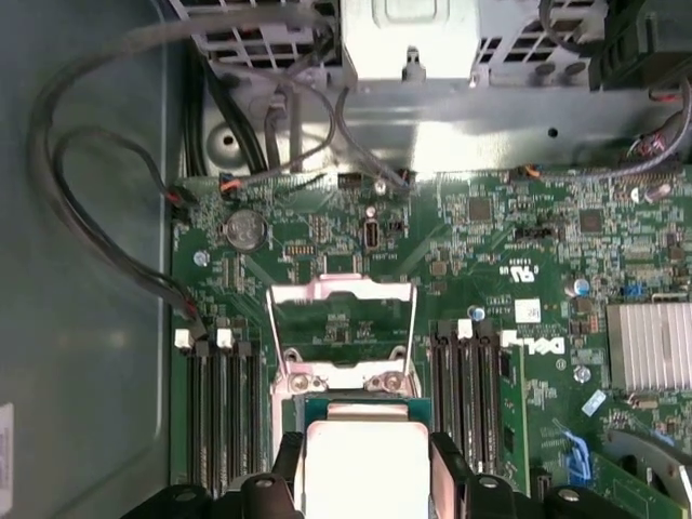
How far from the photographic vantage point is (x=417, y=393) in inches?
8.37

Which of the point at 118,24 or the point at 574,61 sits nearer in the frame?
the point at 118,24

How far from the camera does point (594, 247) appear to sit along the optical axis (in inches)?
8.74

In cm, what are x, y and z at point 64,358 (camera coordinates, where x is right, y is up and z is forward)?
(-9.6, -3.2, 14.3)

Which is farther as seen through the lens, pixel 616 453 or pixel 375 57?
pixel 616 453

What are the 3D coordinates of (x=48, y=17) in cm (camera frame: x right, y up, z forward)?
(-9.8, 8.1, 14.0)

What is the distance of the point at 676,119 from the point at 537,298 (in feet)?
0.371

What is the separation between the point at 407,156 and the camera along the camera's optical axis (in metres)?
0.242

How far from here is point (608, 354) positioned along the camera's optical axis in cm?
21.8

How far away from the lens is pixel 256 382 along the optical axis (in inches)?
8.47

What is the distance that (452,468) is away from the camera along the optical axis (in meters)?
0.118

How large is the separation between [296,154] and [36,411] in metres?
0.170

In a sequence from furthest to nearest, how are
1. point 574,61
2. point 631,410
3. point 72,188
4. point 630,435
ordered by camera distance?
point 574,61 → point 631,410 → point 630,435 → point 72,188

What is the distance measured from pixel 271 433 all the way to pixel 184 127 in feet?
0.577

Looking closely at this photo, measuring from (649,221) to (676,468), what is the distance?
126 mm

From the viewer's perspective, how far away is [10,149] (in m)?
0.122

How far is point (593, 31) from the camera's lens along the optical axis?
0.206 metres

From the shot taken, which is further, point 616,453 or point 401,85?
point 616,453

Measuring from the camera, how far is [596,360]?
217 millimetres

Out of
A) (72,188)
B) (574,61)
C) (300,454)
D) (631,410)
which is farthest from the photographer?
(574,61)

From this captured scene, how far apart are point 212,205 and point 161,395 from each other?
3.93 inches

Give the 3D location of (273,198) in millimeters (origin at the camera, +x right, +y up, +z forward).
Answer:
(-39, 35, 227)

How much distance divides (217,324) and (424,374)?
10.8 cm
